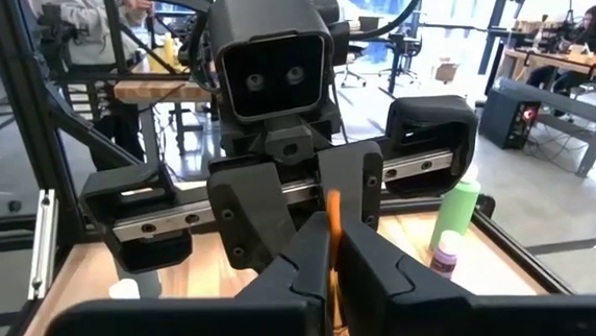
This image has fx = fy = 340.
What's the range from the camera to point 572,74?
296cm.
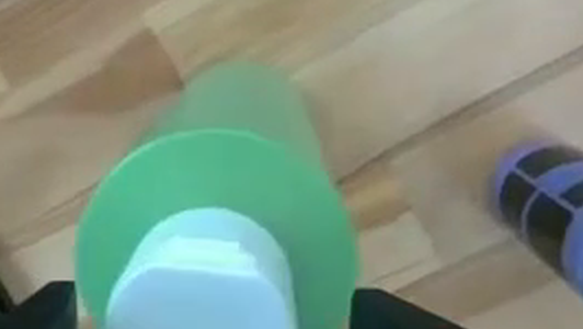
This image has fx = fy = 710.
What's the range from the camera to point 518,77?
25cm.
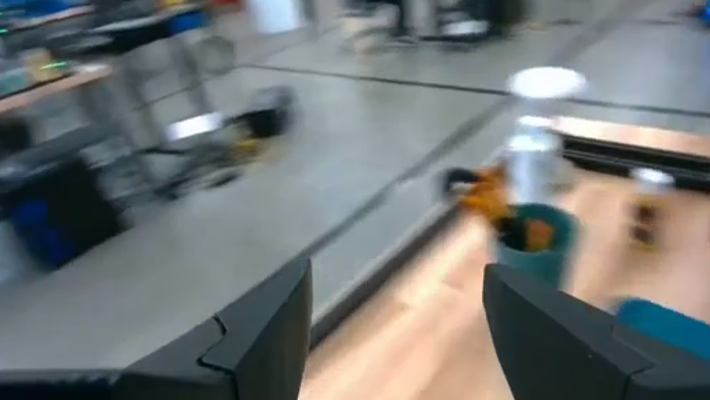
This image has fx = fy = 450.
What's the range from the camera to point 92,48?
270cm.
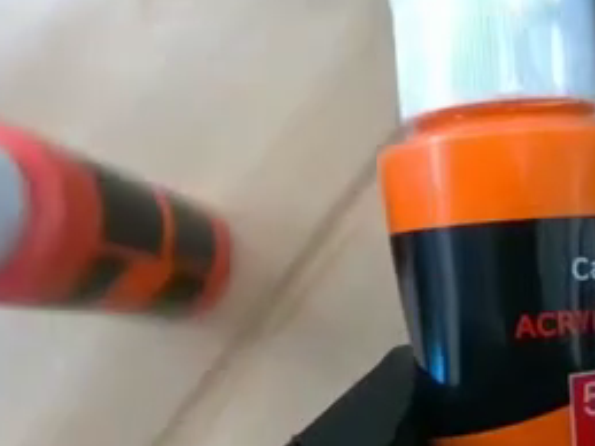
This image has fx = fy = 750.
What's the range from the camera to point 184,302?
20cm.
